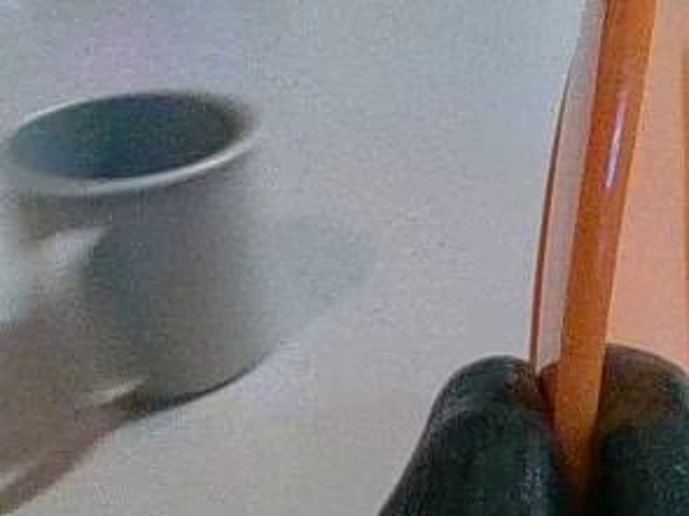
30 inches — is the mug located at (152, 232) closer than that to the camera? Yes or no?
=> Yes.
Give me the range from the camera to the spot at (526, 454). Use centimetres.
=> 6.8 centimetres.
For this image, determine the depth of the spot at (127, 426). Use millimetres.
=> 313 millimetres.
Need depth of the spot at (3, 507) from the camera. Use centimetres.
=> 28.6 centimetres.
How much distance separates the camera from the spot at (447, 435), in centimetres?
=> 7.2 centimetres.
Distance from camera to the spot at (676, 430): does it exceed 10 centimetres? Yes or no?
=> No.
